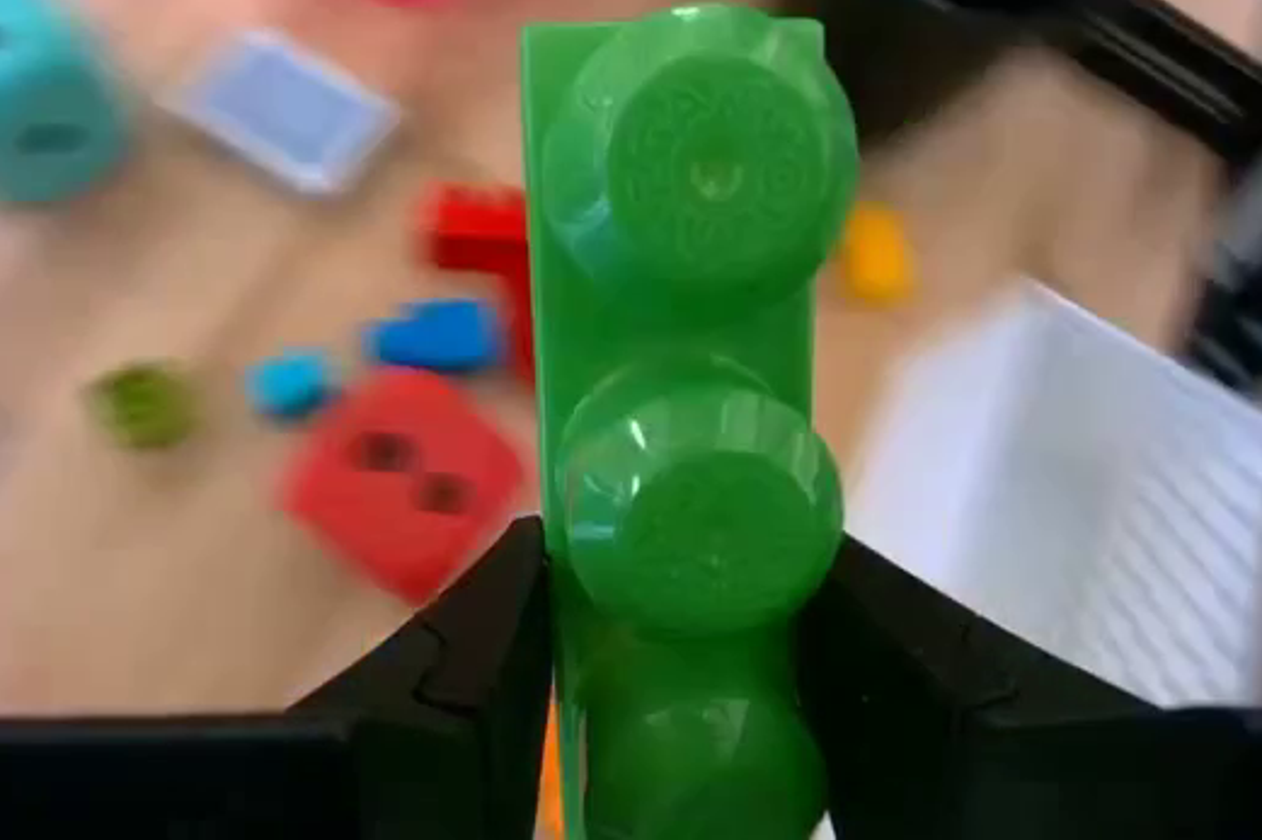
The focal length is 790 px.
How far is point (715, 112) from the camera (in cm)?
6.7
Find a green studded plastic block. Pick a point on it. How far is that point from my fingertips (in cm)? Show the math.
Where the fingertips would meet: pixel (672, 548), depth ≈ 11.0 cm
Green studded plastic block: pixel (689, 332), depth ≈ 8.4 cm
Forward = object depth − fingertip depth = 8.4 − 11.0 = -2.6 cm
Right of the fingertips ≈ -0.1 cm
Down from the fingertips ≈ -2.7 cm
Total distance = √(forward² + right² + down²) = √((-2.6)² + (-0.1)² + (-2.7)²) = 3.7 cm
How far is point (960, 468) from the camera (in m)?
0.34
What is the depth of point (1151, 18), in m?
0.56
